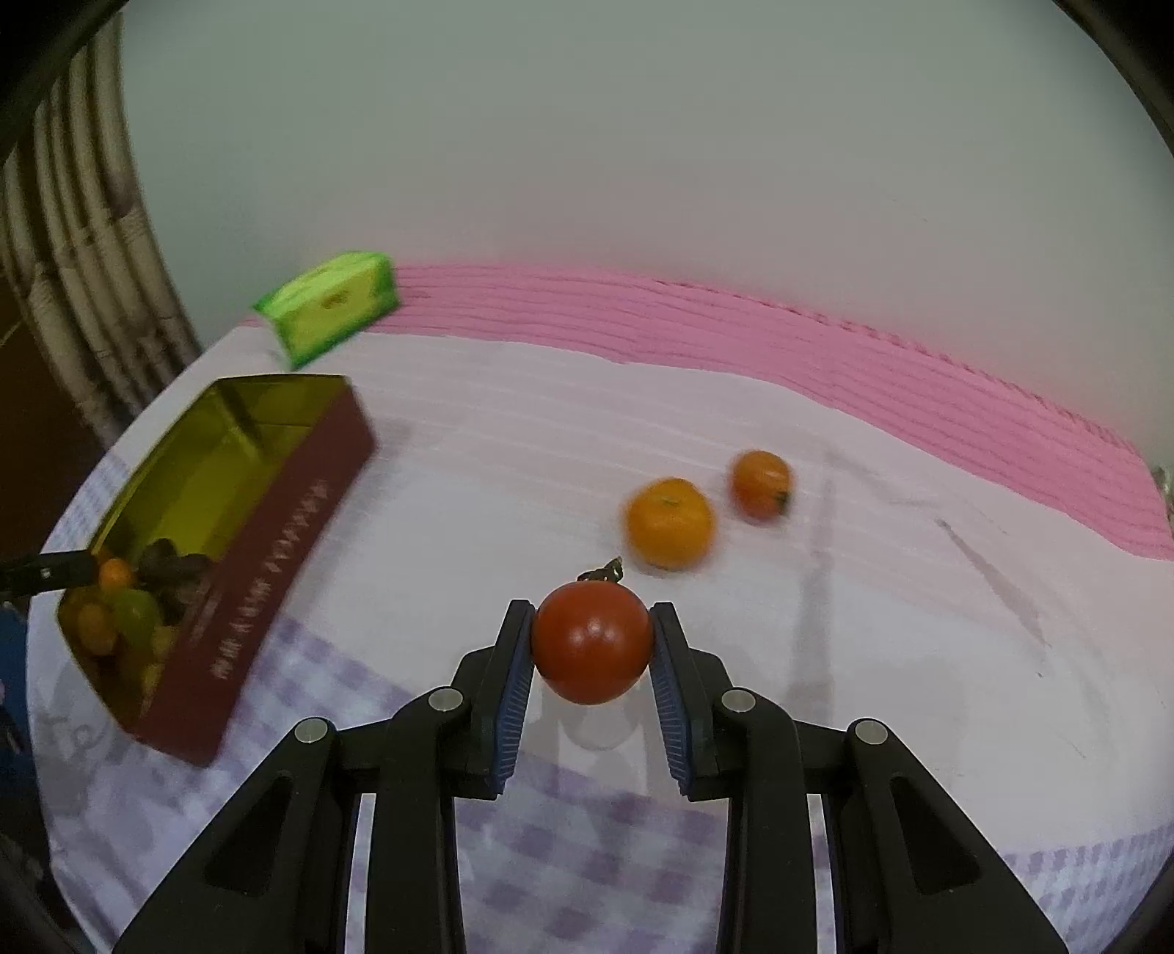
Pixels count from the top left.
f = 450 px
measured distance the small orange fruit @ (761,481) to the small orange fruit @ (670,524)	0.052 m
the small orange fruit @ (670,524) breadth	0.038 m
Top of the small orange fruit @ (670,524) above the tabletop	0.029 m
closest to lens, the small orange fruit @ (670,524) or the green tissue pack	The small orange fruit
